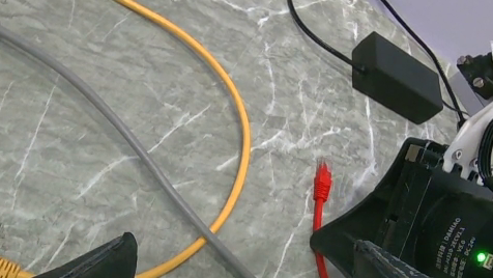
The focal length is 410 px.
(1) Which way should the adapter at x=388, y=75 be pushed to move it toward the middle of the photo, right or left?
Solution: Left
(2) If the adapter slid straight toward the gripper, which way would it move across this image, right or left?
Solution: Left
